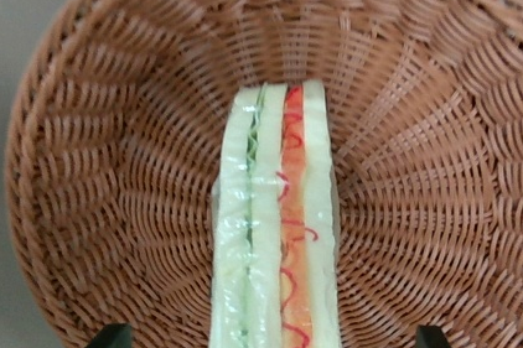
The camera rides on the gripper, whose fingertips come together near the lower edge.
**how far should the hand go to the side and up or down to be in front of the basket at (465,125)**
Roughly 9.5 centimetres to the right and 6.4 centimetres up.

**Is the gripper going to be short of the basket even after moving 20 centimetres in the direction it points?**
No.

